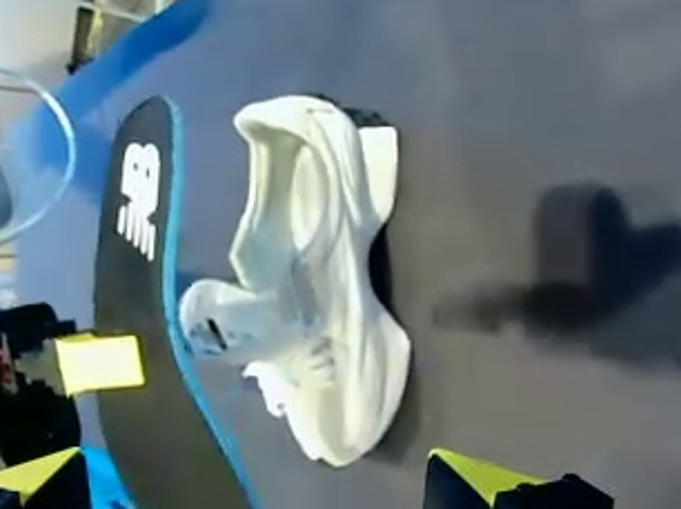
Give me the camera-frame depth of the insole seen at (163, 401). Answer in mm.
~181 mm
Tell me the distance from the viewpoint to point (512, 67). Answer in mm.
~320 mm
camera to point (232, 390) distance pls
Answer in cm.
~48.4 cm
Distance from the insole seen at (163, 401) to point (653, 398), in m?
~0.314 m
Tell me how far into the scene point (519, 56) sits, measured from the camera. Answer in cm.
~31.6 cm
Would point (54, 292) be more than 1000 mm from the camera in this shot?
No
